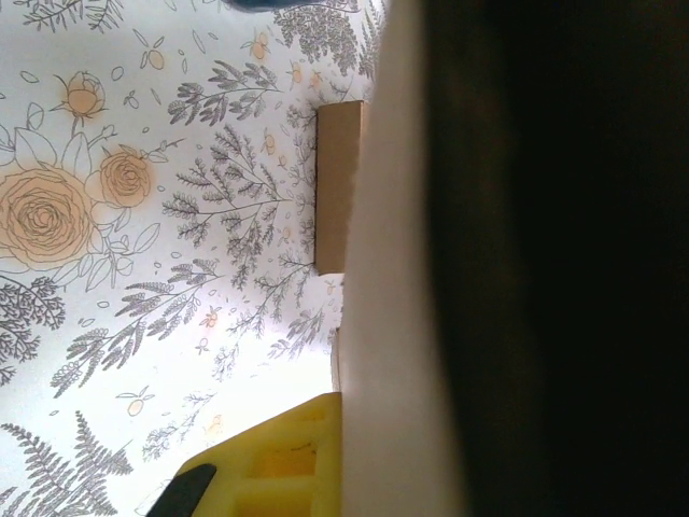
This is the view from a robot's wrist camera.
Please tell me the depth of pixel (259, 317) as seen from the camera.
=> Maybe 0.302 m.
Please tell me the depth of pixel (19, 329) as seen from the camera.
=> Maybe 0.165 m.
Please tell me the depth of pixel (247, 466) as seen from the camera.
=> Maybe 0.063 m.
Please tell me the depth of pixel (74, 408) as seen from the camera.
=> Maybe 0.186 m.
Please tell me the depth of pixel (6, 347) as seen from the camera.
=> Maybe 0.161 m.
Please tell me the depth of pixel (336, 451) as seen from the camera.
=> Maybe 0.066 m.
